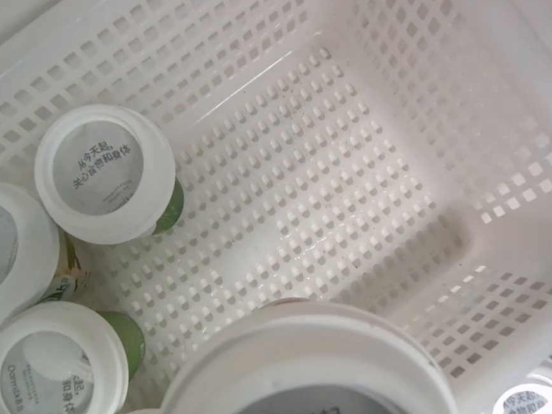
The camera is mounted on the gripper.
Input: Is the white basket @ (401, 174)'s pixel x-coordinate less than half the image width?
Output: no
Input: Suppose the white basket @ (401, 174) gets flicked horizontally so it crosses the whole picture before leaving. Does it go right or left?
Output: left
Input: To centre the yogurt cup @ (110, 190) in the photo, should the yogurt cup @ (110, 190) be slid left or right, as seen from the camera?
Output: right
